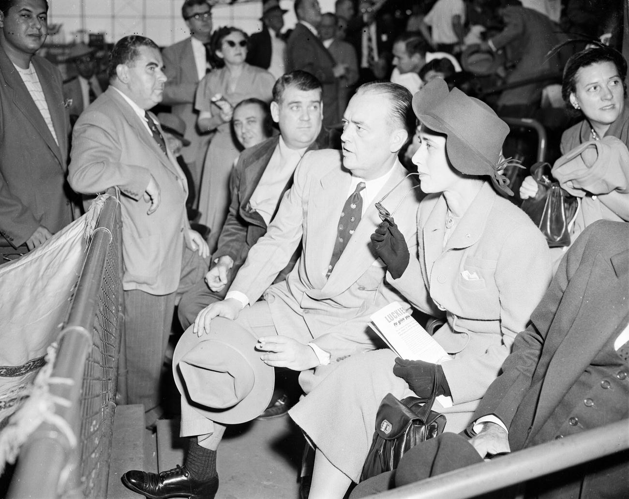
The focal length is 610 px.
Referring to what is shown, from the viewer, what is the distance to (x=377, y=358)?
97.0 inches

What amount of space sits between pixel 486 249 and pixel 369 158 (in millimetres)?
759

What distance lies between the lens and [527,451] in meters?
1.48

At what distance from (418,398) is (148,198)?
210 cm

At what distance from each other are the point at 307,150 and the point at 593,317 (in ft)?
7.44

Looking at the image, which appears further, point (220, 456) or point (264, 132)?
point (264, 132)

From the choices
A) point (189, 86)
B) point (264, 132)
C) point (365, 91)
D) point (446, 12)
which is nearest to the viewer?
point (365, 91)

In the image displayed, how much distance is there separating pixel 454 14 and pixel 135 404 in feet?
18.8

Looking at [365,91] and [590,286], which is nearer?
[590,286]

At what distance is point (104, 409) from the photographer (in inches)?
87.7

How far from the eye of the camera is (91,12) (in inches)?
282

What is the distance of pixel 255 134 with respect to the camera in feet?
15.0

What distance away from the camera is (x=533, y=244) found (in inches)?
91.7

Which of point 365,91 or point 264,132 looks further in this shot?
point 264,132

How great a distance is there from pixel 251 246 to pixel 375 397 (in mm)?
1693

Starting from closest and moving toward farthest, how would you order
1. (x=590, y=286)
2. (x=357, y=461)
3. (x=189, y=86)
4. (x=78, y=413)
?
(x=78, y=413) → (x=590, y=286) → (x=357, y=461) → (x=189, y=86)

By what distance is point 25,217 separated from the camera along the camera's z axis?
375 centimetres

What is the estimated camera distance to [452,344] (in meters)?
2.57

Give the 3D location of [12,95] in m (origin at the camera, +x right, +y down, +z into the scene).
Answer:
(-1.92, -0.98, 3.88)

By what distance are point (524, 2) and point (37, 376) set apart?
6.55 meters

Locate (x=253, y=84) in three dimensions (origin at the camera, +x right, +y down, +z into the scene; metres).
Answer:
(-0.55, -1.49, 5.50)

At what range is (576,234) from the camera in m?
3.33

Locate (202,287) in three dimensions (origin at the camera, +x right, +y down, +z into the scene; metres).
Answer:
(-0.70, 0.24, 3.85)
